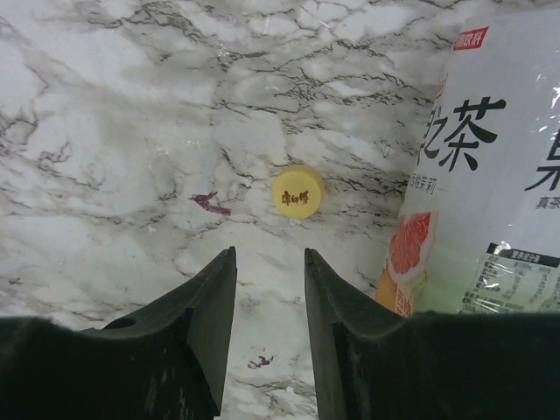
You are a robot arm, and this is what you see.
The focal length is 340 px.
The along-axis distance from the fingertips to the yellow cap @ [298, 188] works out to 5.4 cm.
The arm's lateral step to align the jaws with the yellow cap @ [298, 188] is 1.5 cm to the right.
